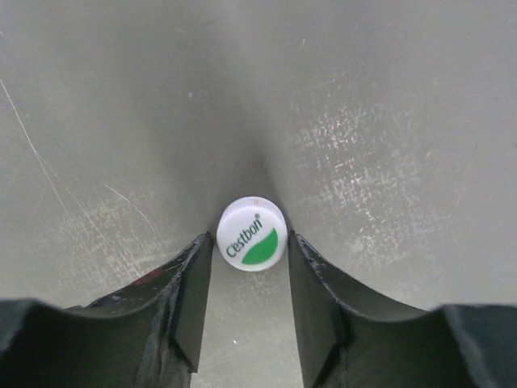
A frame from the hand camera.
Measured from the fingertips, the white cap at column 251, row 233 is 1.0 centimetres away.
